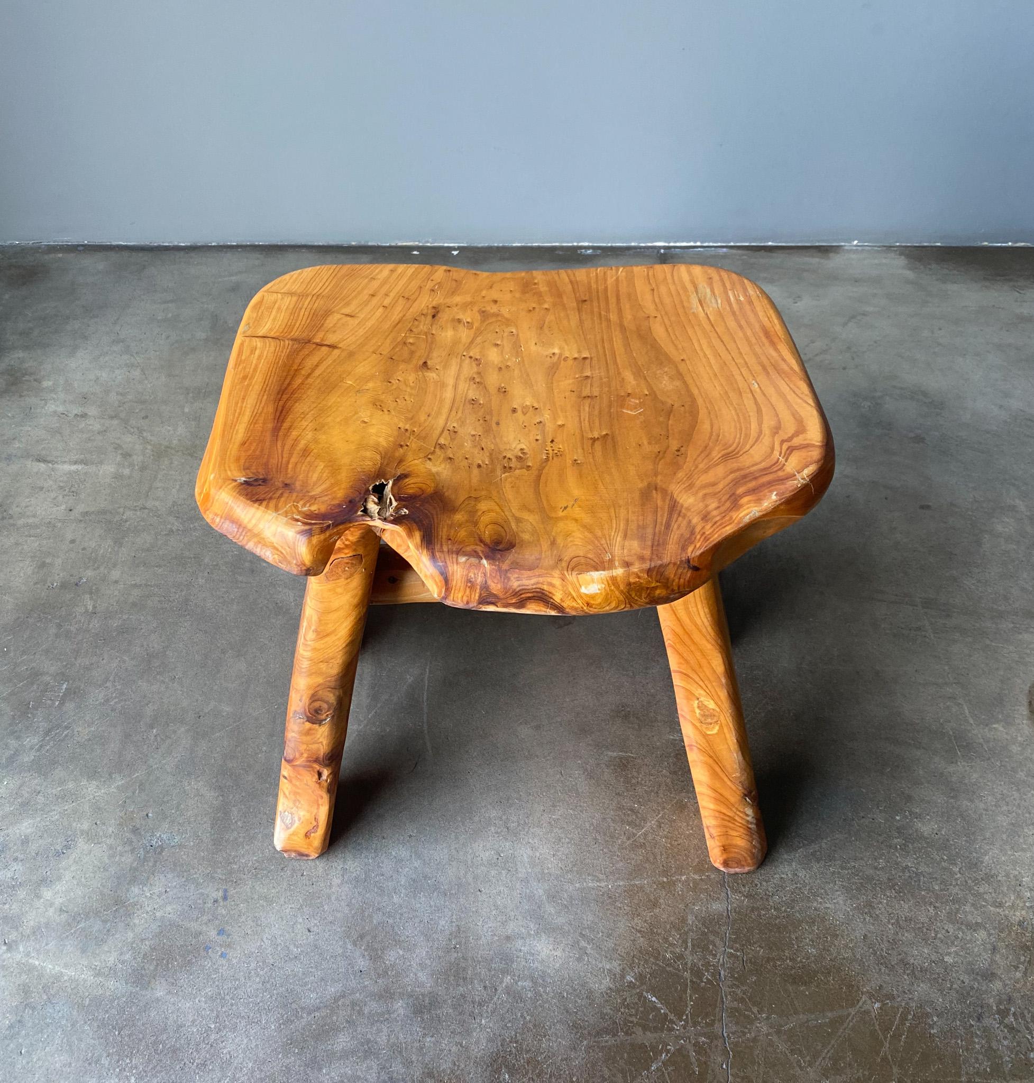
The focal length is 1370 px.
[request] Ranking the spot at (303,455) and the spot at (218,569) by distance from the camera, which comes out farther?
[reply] the spot at (218,569)
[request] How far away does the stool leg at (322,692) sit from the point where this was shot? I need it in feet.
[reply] 4.2 feet
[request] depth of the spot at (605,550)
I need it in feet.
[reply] 3.5 feet
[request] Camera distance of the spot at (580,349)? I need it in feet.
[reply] 4.2 feet
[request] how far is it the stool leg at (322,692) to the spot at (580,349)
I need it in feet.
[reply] 1.3 feet
